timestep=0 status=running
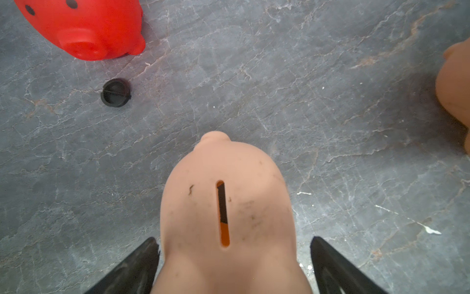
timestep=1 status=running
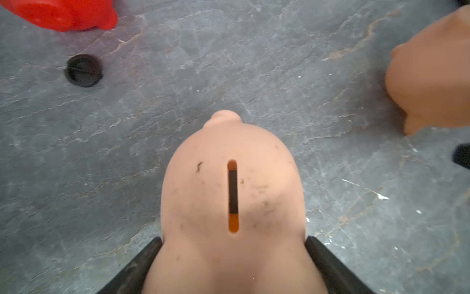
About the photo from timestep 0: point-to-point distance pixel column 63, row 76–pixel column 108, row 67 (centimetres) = 6.2
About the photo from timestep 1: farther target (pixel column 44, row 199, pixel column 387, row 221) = pixel column 387, row 221
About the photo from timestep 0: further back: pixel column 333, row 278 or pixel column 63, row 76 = pixel column 63, row 76
